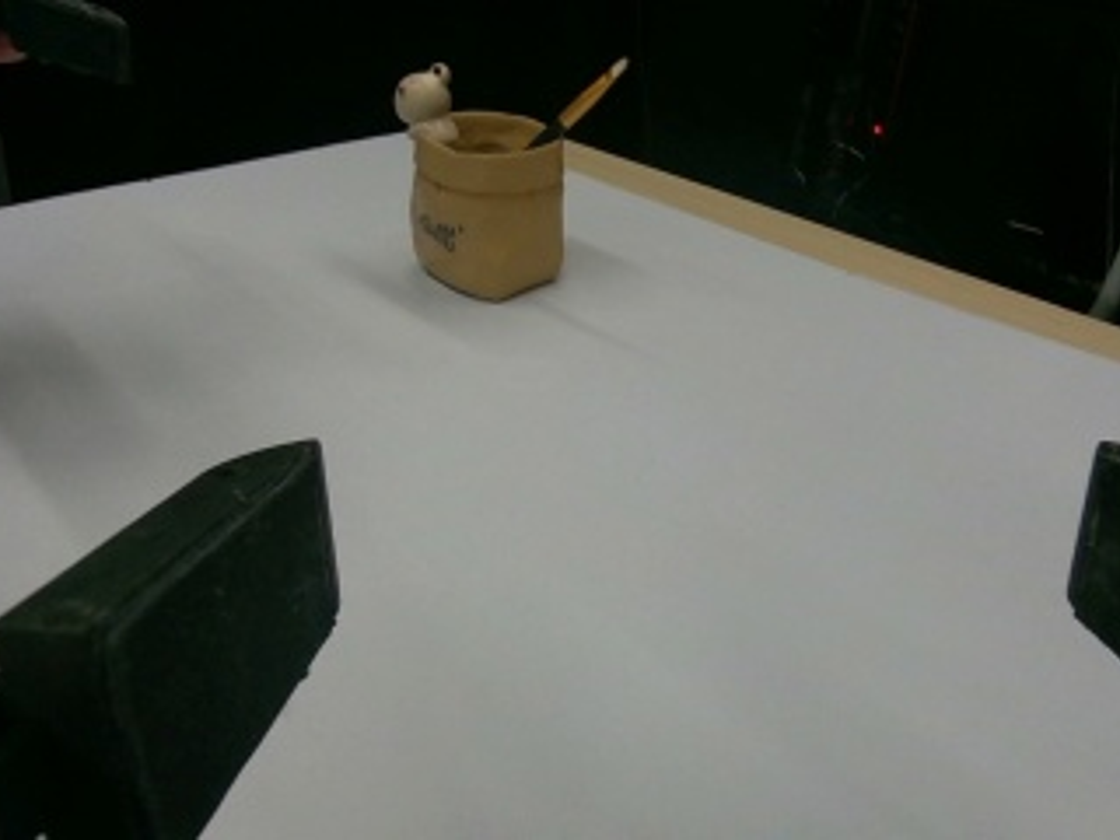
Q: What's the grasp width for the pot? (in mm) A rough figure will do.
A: ~78 millimetres
